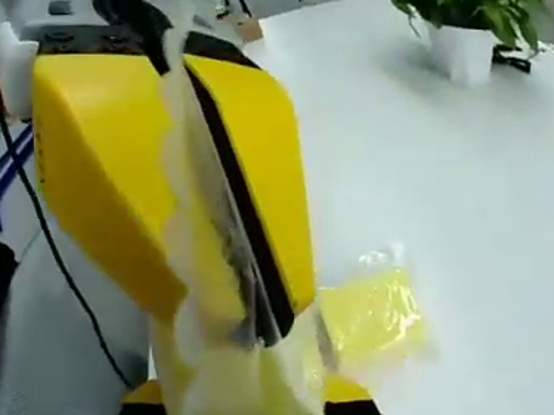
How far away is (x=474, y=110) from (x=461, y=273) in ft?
1.163

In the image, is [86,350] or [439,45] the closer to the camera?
[86,350]

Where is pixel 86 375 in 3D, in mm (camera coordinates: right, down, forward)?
(-203, 179, 254)

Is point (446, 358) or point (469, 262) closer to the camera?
point (446, 358)

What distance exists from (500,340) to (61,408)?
440 millimetres

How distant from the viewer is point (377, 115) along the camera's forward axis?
1.724ft

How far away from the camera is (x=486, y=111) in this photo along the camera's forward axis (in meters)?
0.462

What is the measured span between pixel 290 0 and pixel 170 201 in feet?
9.581

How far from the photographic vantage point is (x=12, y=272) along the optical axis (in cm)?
26.1

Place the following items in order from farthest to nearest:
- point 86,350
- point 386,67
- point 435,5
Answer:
point 386,67 → point 435,5 → point 86,350

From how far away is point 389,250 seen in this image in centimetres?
33.4

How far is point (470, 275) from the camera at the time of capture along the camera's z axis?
28.3cm

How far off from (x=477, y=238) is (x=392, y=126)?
0.254 metres

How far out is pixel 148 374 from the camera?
1.009 ft

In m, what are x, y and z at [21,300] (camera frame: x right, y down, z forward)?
(-0.276, 0.095, 0.243)

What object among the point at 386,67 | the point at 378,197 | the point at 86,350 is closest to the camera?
the point at 86,350

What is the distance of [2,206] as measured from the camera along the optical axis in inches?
46.80

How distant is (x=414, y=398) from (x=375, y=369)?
47 millimetres

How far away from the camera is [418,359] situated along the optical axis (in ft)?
0.794

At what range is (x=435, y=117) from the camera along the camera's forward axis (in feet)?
1.590

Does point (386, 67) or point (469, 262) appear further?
point (386, 67)

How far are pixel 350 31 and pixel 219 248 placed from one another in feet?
3.678

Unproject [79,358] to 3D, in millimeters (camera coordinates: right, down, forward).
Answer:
(-213, 160, 259)
